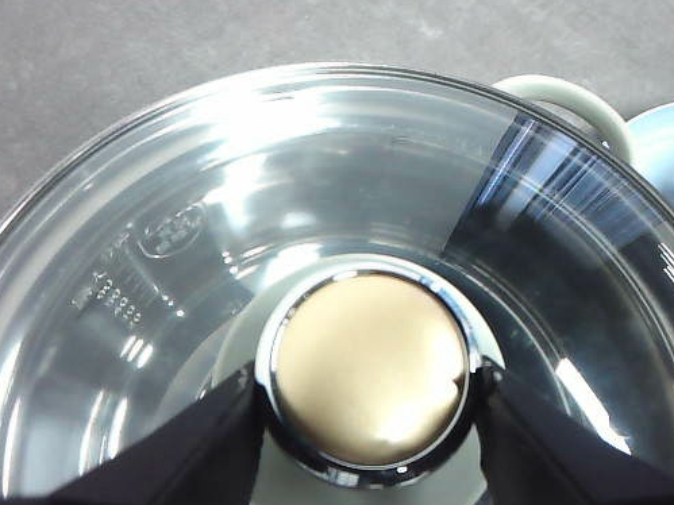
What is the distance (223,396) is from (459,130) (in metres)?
0.14

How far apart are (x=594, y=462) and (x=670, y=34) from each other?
0.42 meters

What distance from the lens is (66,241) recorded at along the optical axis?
0.20m

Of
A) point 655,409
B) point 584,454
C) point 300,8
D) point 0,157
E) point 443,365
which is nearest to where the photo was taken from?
point 584,454

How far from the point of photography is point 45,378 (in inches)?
7.55

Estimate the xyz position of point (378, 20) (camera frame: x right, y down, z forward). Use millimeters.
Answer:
(28, -155, 410)

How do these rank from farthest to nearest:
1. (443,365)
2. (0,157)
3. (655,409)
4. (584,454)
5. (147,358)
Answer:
(0,157)
(147,358)
(655,409)
(443,365)
(584,454)

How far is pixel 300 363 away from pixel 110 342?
12.1 cm

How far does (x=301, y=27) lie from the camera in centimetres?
40.6

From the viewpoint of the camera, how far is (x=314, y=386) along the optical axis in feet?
0.36

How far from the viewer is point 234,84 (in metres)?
0.21

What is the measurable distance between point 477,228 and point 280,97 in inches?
3.44

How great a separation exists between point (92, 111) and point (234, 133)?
0.20 metres

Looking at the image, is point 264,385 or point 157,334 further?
point 157,334

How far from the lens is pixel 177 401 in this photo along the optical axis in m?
0.23

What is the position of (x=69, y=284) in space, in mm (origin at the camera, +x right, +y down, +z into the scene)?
(-83, 10, 197)

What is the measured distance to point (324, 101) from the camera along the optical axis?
216 millimetres

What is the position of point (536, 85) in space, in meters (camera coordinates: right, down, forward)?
(0.081, -0.067, 0.245)

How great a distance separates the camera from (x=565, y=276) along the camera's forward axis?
0.717ft

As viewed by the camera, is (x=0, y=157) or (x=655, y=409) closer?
(x=655, y=409)

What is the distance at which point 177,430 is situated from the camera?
0.10 m

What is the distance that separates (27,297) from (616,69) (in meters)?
0.37

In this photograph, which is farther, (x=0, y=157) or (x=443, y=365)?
(x=0, y=157)
